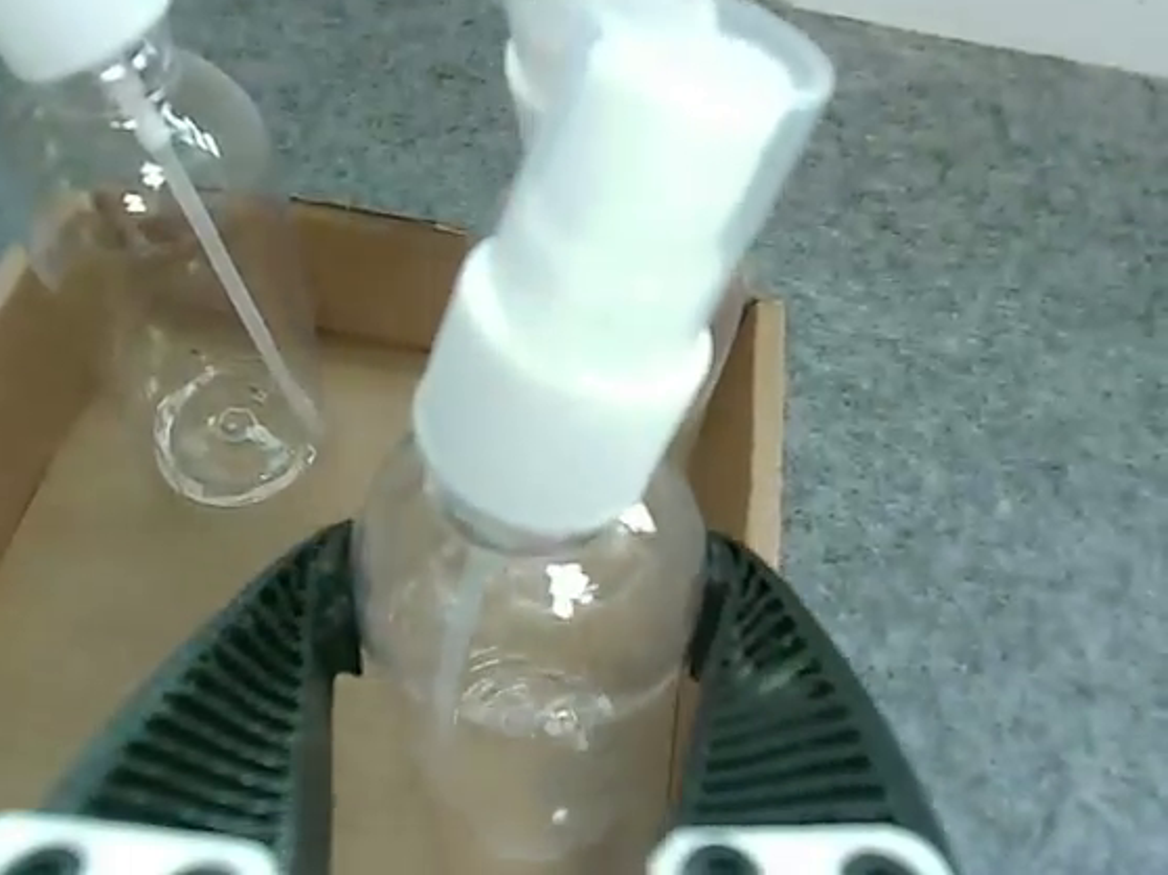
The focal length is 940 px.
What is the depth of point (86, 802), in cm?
7.2
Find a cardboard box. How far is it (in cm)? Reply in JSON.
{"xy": [21, 570], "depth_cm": 19.5}
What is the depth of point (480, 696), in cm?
10.6
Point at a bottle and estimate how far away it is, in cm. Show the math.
Location: (137, 143)
Opposite edges: (33, 200), (259, 118)
Span in the image = sqrt((259 - 33)^2 + (200 - 118)^2) = 240 px
True span: about 3.5 cm
Depth = focal length * true span / span in the image = 940 * 3.5 / 240 = 13.7 cm
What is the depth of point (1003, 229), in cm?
26.4
